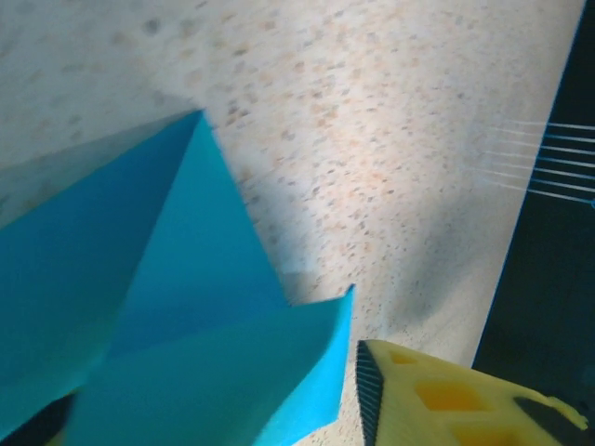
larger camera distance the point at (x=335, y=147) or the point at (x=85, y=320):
point at (x=335, y=147)
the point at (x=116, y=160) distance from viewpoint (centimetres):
8
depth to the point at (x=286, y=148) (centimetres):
12
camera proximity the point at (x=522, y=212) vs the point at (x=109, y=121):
point at (x=109, y=121)
